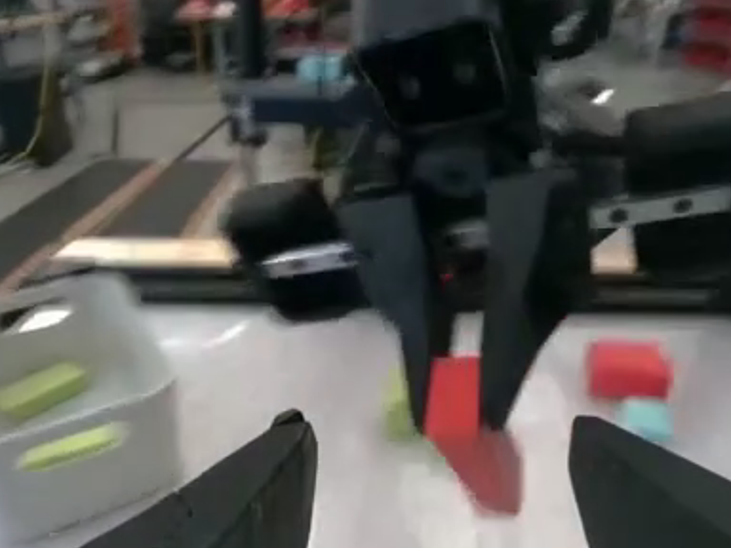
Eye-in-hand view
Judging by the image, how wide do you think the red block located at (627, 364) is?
64 millimetres.
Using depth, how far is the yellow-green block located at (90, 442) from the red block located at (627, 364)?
391 millimetres.
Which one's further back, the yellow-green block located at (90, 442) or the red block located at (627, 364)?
The red block.
